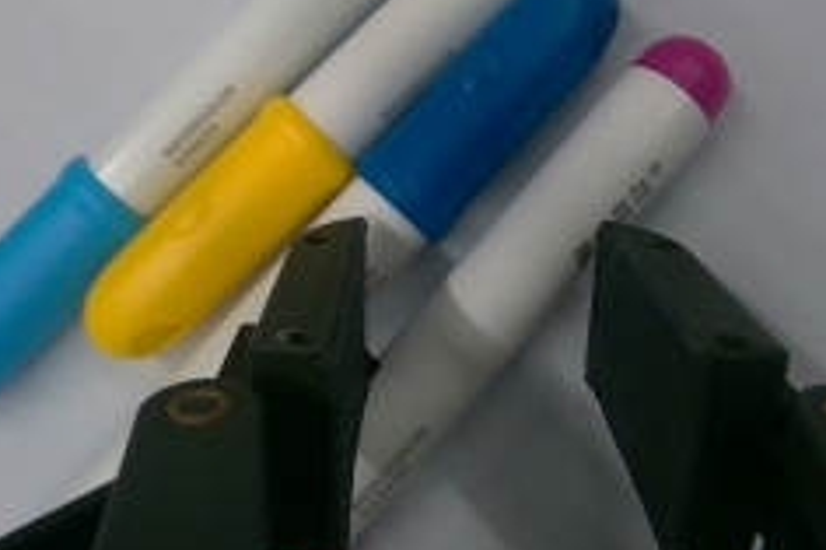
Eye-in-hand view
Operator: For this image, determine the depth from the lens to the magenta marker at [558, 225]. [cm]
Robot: ~10.5 centimetres
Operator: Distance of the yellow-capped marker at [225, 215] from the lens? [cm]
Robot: ~11.3 centimetres
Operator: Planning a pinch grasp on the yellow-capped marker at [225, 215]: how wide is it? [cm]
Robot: ~1.6 centimetres
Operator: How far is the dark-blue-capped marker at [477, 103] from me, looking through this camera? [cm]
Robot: ~11.0 centimetres
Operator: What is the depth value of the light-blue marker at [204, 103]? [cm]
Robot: ~11.8 centimetres
